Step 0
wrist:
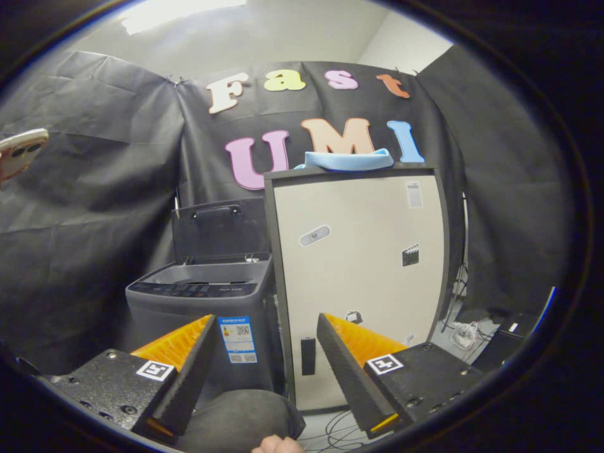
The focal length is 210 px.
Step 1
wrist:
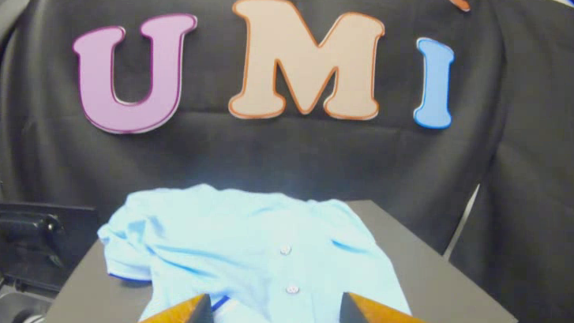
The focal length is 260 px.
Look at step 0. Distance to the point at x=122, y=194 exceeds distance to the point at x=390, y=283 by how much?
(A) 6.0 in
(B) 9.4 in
(A) 6.0 in

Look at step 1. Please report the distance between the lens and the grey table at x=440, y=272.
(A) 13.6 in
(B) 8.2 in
(B) 8.2 in

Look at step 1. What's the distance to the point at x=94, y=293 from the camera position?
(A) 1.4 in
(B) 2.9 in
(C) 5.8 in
(C) 5.8 in

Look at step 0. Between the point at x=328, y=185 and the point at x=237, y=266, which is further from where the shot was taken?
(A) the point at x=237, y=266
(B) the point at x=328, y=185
(A) the point at x=237, y=266

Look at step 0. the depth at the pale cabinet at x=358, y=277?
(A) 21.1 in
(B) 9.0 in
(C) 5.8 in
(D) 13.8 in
(D) 13.8 in

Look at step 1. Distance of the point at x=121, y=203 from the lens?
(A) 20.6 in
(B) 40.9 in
(A) 20.6 in

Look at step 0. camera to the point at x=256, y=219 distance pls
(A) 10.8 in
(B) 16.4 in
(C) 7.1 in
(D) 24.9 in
(D) 24.9 in

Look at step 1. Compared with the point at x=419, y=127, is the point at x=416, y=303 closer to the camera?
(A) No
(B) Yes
(B) Yes

